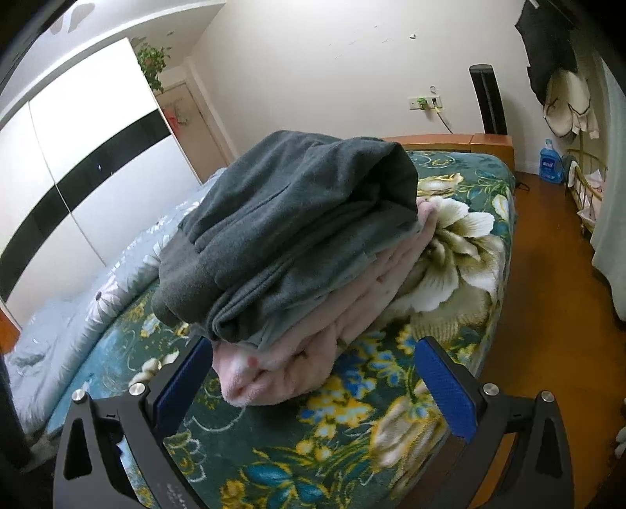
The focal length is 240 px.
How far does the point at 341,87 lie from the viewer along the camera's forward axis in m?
1.480

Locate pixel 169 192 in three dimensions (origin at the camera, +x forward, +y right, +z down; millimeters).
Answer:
(1578, -1113, -606)

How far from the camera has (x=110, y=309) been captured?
502 mm

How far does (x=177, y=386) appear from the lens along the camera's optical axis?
0.073 m

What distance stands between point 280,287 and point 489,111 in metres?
1.340

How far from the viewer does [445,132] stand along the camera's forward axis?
1228mm

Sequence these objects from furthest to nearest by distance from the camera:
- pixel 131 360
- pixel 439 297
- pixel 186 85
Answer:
1. pixel 186 85
2. pixel 131 360
3. pixel 439 297

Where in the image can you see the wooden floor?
(548,274)

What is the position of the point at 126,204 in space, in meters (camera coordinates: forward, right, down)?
(1.346, -1.384, -0.488)

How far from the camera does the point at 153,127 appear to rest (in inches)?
52.07

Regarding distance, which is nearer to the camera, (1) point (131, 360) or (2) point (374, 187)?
(2) point (374, 187)

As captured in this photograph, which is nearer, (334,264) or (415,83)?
(334,264)

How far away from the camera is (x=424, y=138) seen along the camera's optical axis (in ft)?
1.764

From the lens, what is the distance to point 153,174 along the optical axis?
4.733 ft

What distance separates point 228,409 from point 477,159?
59.2cm

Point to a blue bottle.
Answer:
[550, 160]

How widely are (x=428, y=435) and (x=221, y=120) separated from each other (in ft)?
12.061

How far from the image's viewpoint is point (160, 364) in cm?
29.4

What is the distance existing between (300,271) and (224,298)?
2.17 inches
